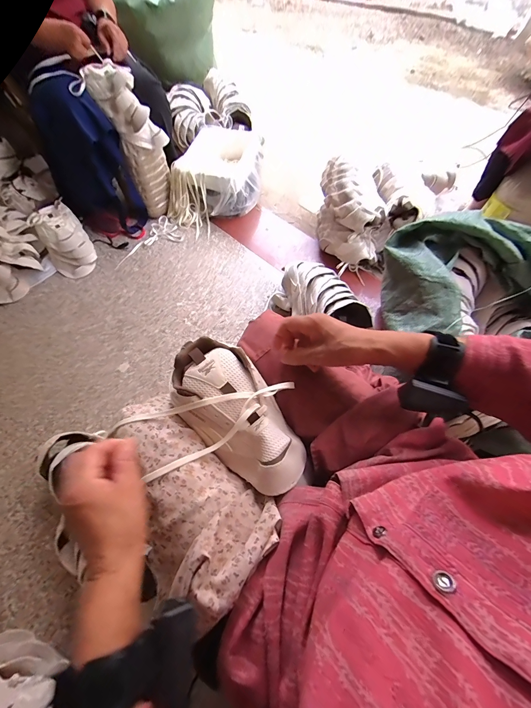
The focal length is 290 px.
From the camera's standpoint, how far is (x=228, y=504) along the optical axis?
0.350m

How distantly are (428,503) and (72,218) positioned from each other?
138.2 centimetres

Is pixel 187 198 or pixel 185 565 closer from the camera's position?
pixel 185 565

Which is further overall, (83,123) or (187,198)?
(187,198)

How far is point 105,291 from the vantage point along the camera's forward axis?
1.081m

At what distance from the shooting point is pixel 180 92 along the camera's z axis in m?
1.415

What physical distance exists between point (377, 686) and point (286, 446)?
22.3cm

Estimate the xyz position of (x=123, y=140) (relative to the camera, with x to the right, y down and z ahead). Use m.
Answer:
(-0.483, -0.730, 1.005)

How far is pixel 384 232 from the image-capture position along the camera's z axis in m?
1.071

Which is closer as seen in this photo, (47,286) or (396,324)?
(396,324)

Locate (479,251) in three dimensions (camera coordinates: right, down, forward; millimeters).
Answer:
(452, -216, 621)

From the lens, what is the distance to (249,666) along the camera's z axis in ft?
0.943

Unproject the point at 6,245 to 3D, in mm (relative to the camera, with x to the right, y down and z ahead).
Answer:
(-933, -390, 1063)

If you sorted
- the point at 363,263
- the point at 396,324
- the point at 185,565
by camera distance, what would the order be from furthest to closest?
the point at 363,263 → the point at 396,324 → the point at 185,565

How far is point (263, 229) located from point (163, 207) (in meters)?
0.444

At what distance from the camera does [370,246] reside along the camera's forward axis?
1.028m

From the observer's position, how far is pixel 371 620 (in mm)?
186

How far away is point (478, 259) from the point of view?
632 millimetres

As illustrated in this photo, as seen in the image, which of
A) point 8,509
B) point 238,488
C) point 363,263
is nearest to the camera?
point 238,488

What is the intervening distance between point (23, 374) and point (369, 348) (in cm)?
106.9

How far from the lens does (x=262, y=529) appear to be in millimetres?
325

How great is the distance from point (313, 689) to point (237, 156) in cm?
159.0

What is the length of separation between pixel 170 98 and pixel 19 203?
0.877m
